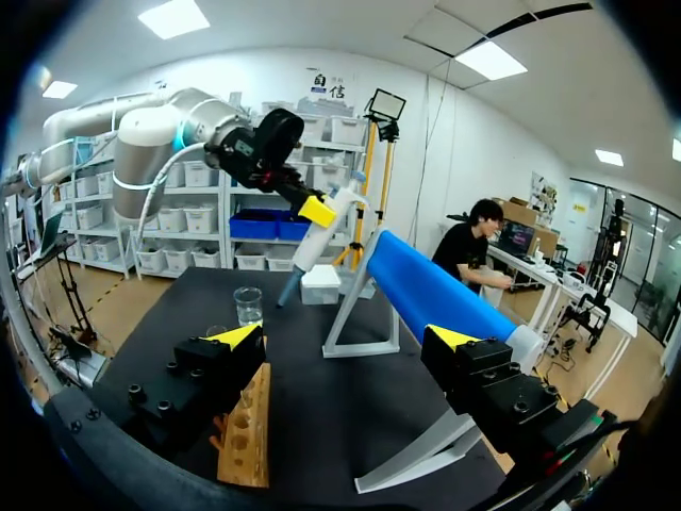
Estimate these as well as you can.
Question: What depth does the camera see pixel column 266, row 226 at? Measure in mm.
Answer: 1759

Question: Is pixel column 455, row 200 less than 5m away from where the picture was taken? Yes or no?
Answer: Yes

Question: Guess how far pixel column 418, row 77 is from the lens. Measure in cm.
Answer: 204.2

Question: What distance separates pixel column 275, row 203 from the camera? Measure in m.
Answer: 2.289

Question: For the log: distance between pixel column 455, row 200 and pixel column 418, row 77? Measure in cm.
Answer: 168.0

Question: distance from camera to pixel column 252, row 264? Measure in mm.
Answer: 1945

